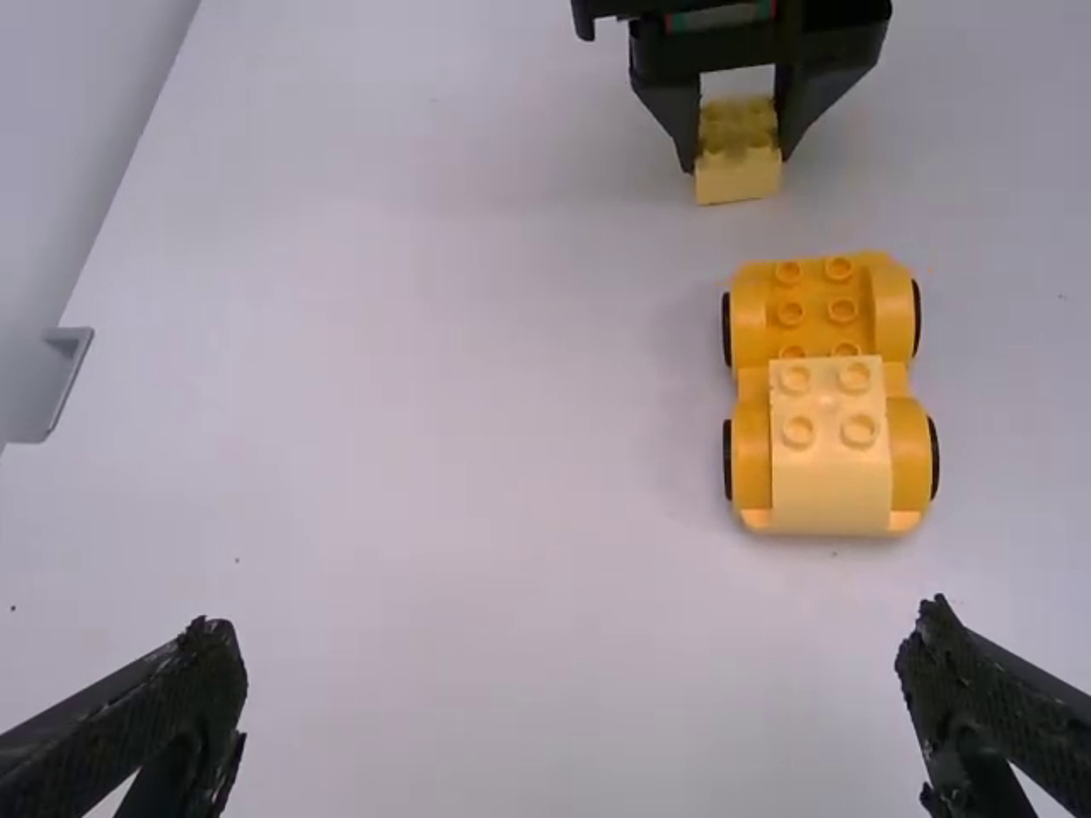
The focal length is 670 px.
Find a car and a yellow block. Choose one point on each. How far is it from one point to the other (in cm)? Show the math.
Car: at (827, 397), depth ≈ 19.0 cm
Yellow block: at (737, 152), depth ≈ 25.2 cm
Difference across the image ≈ 9.5 cm
Depth difference = 25.2 - 19.0 = 6.2 cm
Distance = sqrt(difference across the image^2 + depth difference^2) = sqrt(9.5^2 + 6.2^2) = 11.3 cm
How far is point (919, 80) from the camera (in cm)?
26.6
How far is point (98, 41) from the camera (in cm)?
40.3
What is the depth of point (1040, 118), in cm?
24.5
